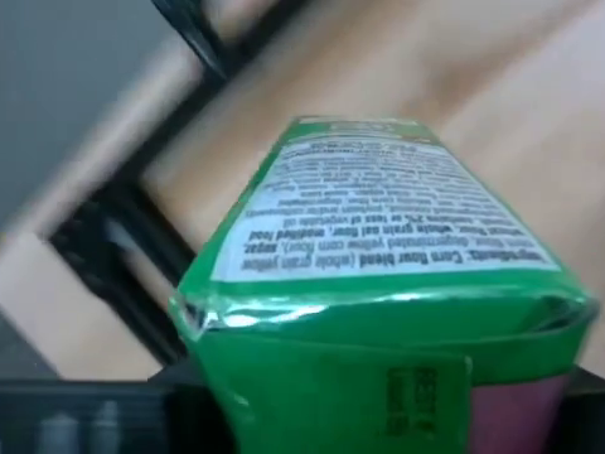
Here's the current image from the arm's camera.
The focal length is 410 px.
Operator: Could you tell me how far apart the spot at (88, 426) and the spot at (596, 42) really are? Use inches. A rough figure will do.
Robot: Roughly 11 in in a straight line.
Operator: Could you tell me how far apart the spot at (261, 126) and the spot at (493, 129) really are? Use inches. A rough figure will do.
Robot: Roughly 6 in in a straight line.
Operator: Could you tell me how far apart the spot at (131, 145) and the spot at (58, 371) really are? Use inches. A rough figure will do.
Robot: Roughly 9 in in a straight line.
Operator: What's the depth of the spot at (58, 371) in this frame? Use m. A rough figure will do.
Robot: Around 0.37 m.
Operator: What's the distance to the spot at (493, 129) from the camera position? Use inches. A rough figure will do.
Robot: I'd say 9 in.
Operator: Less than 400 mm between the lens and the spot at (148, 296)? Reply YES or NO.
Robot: YES
